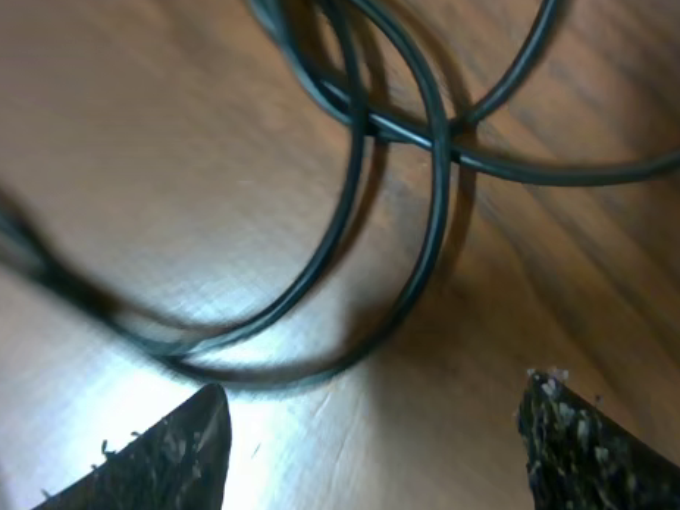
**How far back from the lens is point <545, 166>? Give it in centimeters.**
12.7 cm

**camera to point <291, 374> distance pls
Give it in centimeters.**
13.7 cm

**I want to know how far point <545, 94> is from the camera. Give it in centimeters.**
12.6 cm

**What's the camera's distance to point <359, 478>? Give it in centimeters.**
13.5 cm

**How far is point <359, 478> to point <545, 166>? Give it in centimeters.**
10.1 cm

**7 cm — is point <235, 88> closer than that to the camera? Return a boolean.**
false

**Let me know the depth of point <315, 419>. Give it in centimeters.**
13.7 cm

